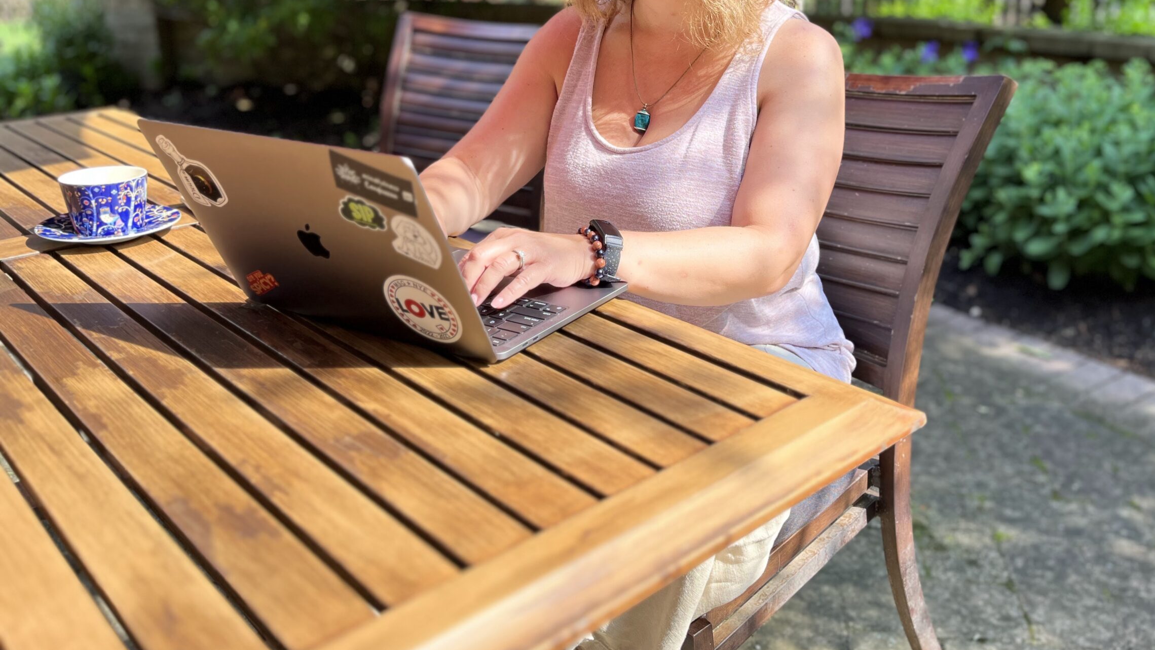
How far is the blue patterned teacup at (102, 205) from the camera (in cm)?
158.5
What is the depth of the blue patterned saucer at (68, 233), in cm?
163.2
